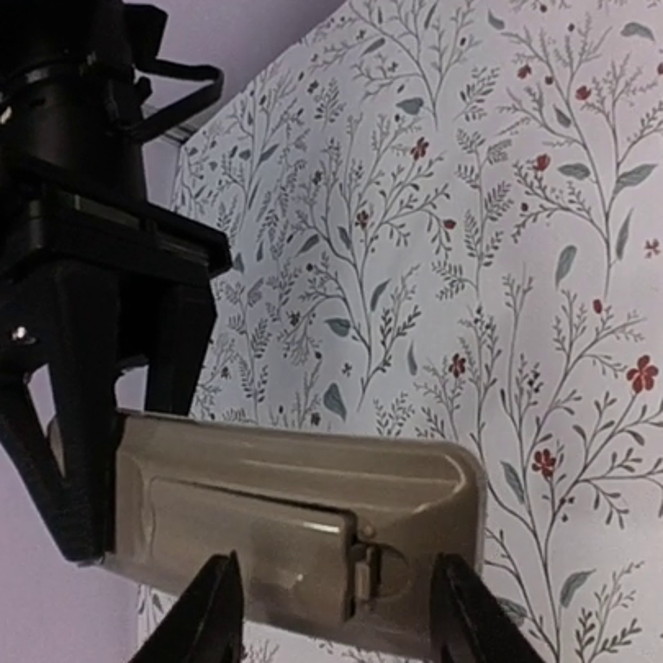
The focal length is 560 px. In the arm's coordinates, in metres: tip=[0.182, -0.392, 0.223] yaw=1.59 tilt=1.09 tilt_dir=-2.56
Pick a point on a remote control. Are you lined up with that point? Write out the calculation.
Remote control: at (293, 524)
Spot straight below the gripper: (369, 580)
Offset right in the image ~ -0.013 m
Offset up in the image ~ 0.011 m
Image right, in the arm's axes = (cos(yaw), sin(yaw)) = (cos(1.59), sin(1.59)) = (-0.019, 1.000)
Image up, in the arm's axes = (-sin(yaw), cos(yaw)) = (-1.000, -0.019)
Move = offset right * image right + offset up * image up = -0.013 * (-0.019, 1.000) + 0.011 * (-1.000, -0.019) = (-0.011, -0.013) m
New position = tip + move = (0.182, -0.392) + (-0.011, -0.013) = (0.171, -0.405) m
Length of the move = sqrt((-0.011)**2 + (-0.013)**2) = 0.017 m
Lined up (within 0.02 m)? 0.017 < 0.02, so yes
